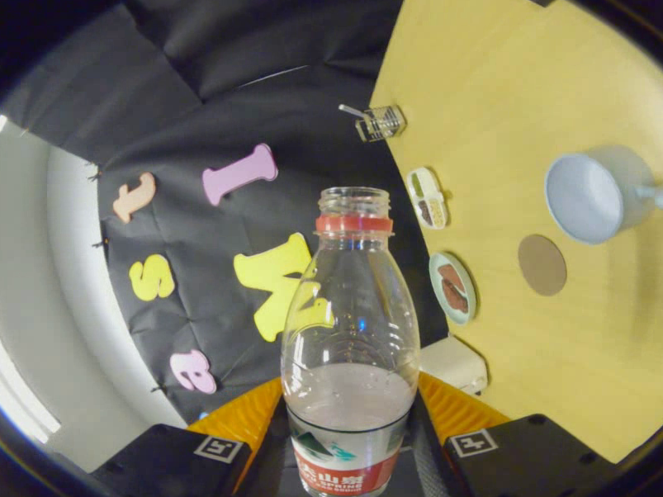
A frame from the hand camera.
nearer to lens (the bottle at 349,347 / the smooth wooden table at 552,373): bottle
nearer to lens (the flat brown coaster at 543,264 / point 238,212): flat brown coaster at 543,264
nearer to lens (point 506,90 / point 220,92): point 506,90
nearer to lens (point 375,401 / point 170,305): point 375,401
nearer to lens (point 157,303 / point 431,224): point 431,224
the bottle at 349,347 ↔ point 238,212 distance (mm): 935
point 157,303 / the flat brown coaster at 543,264 distance (mm): 1300
the smooth wooden table at 552,373 to point 506,90 straight line (mm): 509
